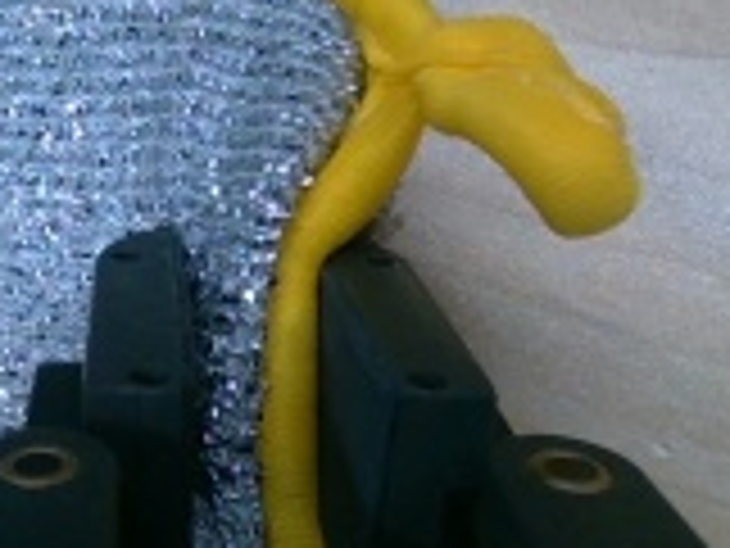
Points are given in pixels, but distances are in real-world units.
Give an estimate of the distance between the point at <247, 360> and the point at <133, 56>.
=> About 1.3 in
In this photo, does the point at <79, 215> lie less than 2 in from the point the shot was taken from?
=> No
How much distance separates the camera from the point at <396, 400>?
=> About 3.0 in
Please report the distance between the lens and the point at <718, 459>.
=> About 5.0 in
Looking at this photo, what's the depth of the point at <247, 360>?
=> About 3.7 in
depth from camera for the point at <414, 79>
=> About 3.9 in
